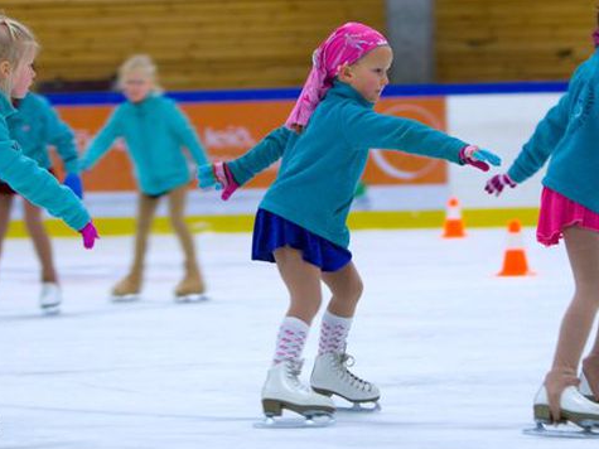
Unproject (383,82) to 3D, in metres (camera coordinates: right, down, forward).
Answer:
(0.24, -0.40, 8.78)

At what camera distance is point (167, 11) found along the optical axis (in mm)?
33292

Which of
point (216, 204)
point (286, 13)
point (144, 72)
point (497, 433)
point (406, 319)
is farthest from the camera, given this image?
point (286, 13)

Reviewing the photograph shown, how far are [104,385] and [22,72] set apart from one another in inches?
85.4

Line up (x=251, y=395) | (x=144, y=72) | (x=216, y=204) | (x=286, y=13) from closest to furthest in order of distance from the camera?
1. (x=251, y=395)
2. (x=144, y=72)
3. (x=216, y=204)
4. (x=286, y=13)

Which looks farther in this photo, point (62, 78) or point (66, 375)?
point (62, 78)

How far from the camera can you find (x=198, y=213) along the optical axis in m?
23.1

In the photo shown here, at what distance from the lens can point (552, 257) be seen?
18320 mm

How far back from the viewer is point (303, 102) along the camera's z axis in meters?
8.84

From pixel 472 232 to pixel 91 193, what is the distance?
10.1 feet

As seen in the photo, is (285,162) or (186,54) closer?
(285,162)

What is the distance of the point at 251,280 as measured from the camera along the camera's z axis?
55.6 ft

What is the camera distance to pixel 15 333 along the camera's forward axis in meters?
13.2

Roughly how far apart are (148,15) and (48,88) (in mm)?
1756

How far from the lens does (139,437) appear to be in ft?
27.5

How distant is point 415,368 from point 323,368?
1.53m

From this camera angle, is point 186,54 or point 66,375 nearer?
point 66,375

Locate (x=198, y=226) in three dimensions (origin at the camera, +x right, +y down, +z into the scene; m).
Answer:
(-0.74, 0.01, 22.91)

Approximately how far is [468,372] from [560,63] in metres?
22.9

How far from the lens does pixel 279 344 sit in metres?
8.71

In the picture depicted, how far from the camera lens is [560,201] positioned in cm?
822

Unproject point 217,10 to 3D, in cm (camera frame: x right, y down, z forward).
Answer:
(-88, -229, 3330)

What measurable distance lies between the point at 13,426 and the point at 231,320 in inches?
194
